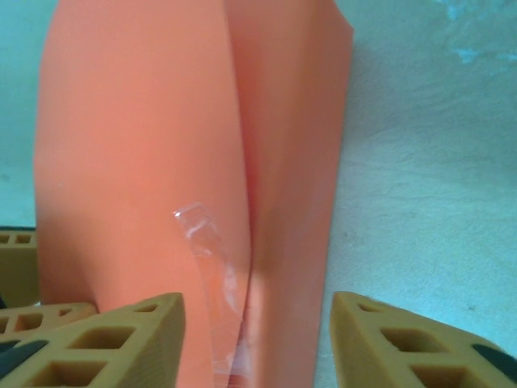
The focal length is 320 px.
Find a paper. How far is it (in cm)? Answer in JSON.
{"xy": [145, 145], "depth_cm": 12.3}
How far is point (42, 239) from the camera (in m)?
0.174
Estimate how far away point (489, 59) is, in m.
0.123
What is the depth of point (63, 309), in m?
0.154
